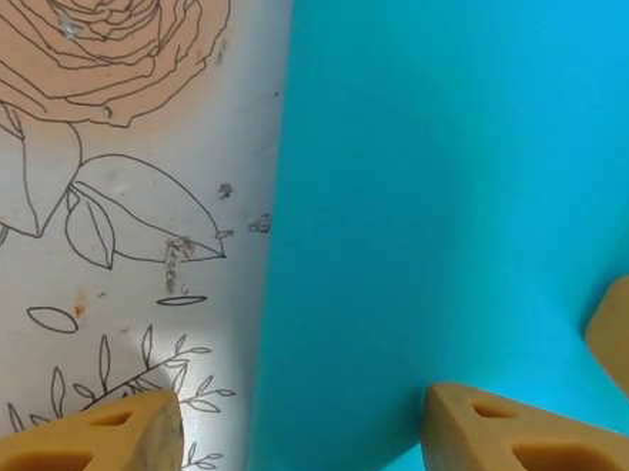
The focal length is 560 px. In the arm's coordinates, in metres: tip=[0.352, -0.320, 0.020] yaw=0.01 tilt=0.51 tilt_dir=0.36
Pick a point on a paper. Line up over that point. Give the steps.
Paper: pixel (64, 32)
Where the gripper would land: (298, 411)
Error right in the picture ≈ -0.028 m
Error up in the picture ≈ 0.061 m
Picture right, in the arm's axes = (cos(yaw), sin(yaw)) = (cos(0.01), sin(0.01)) = (1.000, 0.010)
Picture up, in the arm's axes = (-sin(yaw), cos(yaw)) = (-0.010, 1.000)
Move = error right · picture right + error up · picture up = -0.028 · (1.000, 0.010) + 0.061 · (-0.010, 1.000) = (-0.029, 0.061) m
Goal = tip + move = (0.352, -0.320) + (-0.029, 0.061) = (0.323, -0.259) m
Distance to move = √((-0.029)² + 0.061²) = 0.068 m
Already lined up (within 0.02 m)? 0.068 ≥ 0.02, so no
